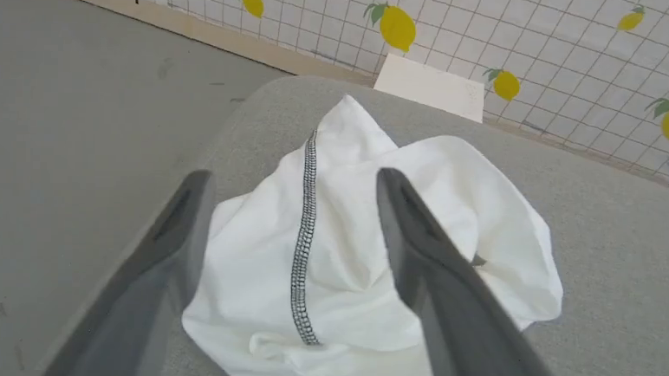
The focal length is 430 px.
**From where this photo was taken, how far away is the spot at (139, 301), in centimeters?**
7.2 centimeters

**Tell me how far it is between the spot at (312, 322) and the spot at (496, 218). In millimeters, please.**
115 millimeters

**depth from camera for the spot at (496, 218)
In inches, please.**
9.7 inches

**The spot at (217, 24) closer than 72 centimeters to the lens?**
no

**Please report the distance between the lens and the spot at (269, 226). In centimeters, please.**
24.1 centimeters

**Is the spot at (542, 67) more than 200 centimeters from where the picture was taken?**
no

